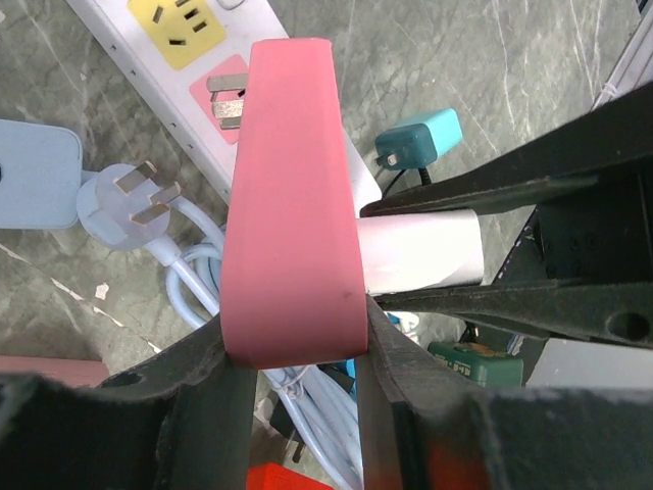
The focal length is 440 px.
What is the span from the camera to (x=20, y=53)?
0.648 ft

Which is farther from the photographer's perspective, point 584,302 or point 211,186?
point 211,186

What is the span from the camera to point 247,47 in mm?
224

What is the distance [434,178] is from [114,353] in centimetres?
25.5

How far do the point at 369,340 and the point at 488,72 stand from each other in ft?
1.131

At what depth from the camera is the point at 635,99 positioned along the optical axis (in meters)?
0.116

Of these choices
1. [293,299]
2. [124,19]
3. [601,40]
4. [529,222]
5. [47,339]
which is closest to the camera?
[293,299]

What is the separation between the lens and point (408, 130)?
289 millimetres

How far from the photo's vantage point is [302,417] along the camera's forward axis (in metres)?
0.263

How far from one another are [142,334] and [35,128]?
4.47 inches

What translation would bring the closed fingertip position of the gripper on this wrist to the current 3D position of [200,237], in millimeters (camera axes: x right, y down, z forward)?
(-66, -23, 101)

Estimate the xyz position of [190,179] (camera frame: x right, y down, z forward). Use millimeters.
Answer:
(-75, -36, 244)

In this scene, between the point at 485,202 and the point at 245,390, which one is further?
the point at 485,202

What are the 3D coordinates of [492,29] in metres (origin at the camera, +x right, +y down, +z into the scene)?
(0.141, -0.183, 0.372)

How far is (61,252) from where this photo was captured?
213 millimetres

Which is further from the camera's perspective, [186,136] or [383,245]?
[186,136]

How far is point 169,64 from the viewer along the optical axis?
205mm

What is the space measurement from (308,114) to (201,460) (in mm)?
89

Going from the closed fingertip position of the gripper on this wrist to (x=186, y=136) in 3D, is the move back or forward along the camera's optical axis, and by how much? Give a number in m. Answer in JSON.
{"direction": "forward", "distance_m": 0.070}

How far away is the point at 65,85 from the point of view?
0.682 feet

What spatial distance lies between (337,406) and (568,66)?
408 mm

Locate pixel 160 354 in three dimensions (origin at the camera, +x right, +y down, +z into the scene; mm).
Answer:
(-34, 22, 90)

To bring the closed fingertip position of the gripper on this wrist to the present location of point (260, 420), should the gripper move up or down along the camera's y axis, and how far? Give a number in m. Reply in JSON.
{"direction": "down", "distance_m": 0.094}

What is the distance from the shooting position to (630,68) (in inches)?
20.24

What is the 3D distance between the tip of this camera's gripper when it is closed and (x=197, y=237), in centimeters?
12.3

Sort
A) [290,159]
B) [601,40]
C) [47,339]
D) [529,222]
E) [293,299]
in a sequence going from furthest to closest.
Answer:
[601,40] → [529,222] → [47,339] → [290,159] → [293,299]

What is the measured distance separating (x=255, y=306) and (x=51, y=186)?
145mm
